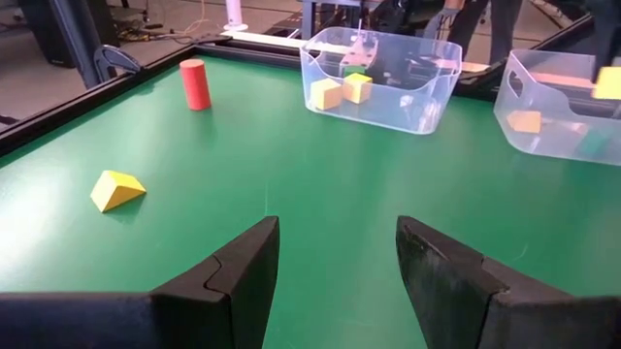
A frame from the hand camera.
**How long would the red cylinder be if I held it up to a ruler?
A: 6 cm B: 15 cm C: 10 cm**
A

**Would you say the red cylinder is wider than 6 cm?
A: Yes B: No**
B

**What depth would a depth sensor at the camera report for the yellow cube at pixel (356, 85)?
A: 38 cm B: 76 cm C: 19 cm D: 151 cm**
A

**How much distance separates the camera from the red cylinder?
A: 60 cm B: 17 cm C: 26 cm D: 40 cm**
D

